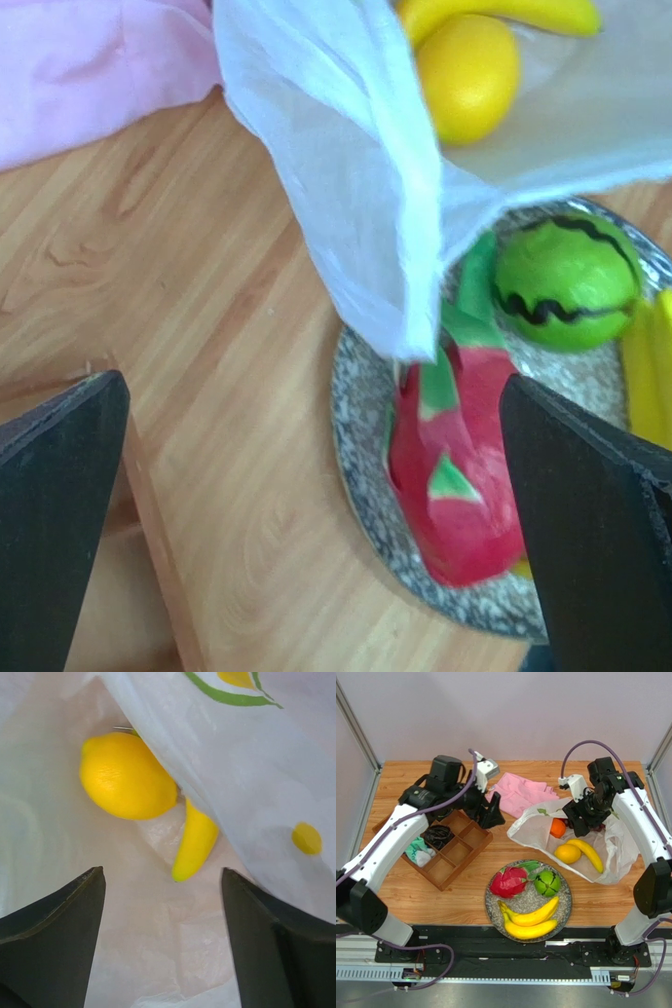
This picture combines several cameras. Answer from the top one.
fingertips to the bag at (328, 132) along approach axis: 0.111 m
